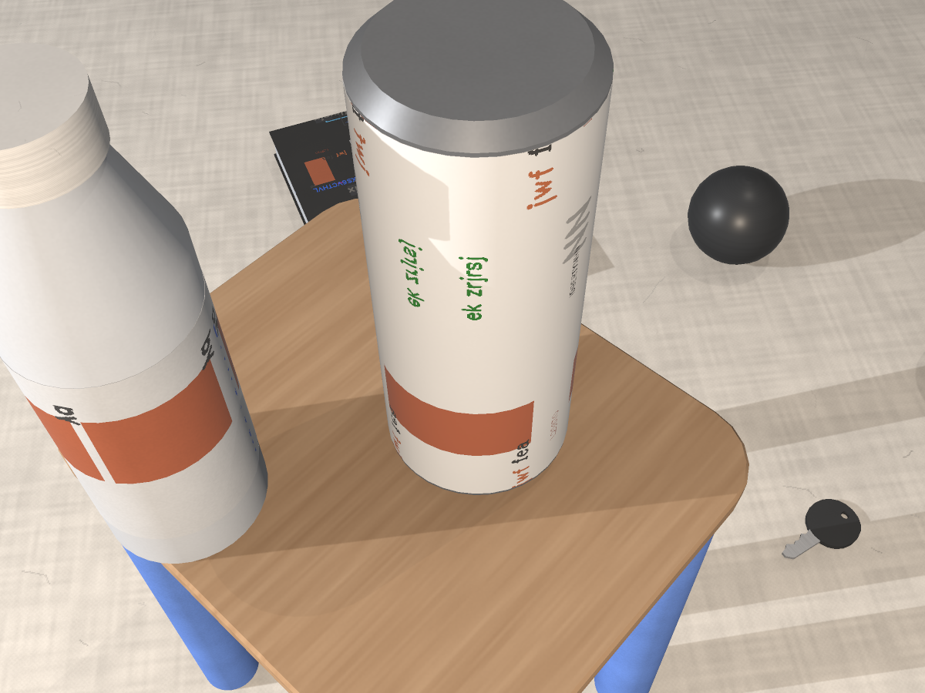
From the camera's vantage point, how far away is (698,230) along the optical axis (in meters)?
0.580

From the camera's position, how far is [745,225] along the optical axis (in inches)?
22.15

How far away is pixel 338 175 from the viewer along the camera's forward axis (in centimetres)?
62.8

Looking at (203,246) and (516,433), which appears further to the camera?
(203,246)

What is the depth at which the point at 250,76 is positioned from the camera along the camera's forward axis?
72.2 cm

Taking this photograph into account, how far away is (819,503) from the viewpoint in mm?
503

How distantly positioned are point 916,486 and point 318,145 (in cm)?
40.6

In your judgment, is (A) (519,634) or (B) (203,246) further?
(B) (203,246)

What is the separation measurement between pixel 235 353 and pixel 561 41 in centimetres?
16.5

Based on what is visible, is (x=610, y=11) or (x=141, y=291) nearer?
(x=141, y=291)

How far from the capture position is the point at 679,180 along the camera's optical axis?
2.134 ft

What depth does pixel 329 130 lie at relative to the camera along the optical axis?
65.4 centimetres

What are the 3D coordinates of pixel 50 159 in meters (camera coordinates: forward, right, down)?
(0.171, -0.071, -0.032)

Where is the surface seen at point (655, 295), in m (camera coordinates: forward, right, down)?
(0.591, 0.115, -0.030)

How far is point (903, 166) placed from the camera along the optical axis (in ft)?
2.152

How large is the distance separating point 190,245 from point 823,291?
1.537 feet

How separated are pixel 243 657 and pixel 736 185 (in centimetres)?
36.3

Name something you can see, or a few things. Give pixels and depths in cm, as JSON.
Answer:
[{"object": "ball", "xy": [738, 215], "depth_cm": 56.2}, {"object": "bottle", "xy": [116, 324], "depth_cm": 19.6}]
